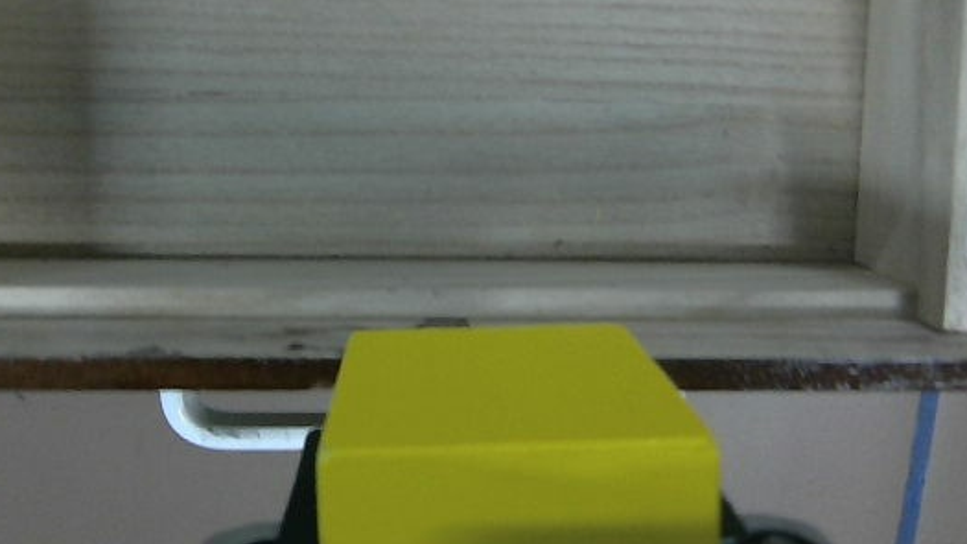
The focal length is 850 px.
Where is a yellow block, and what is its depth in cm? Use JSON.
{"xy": [503, 465], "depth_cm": 10.7}
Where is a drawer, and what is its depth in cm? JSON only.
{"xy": [221, 102], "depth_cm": 28.9}
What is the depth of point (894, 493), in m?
0.438
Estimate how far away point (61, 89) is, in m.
0.287
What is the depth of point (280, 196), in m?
0.293
